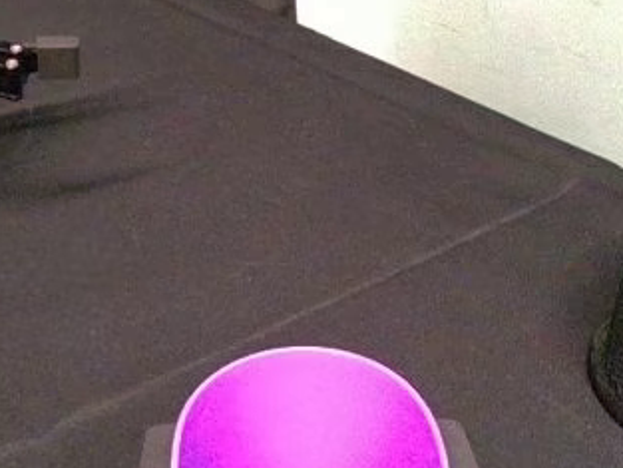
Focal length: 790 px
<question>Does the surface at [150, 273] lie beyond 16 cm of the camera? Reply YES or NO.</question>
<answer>YES.</answer>
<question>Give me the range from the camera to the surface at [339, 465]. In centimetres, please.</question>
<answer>17.3 cm.</answer>
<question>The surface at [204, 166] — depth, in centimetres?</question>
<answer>44.0 cm.</answer>
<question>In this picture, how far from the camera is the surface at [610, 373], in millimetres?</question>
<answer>294 mm.</answer>
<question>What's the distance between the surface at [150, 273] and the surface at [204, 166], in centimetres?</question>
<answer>10.5 cm.</answer>
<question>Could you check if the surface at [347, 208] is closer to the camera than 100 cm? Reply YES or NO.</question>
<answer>YES.</answer>
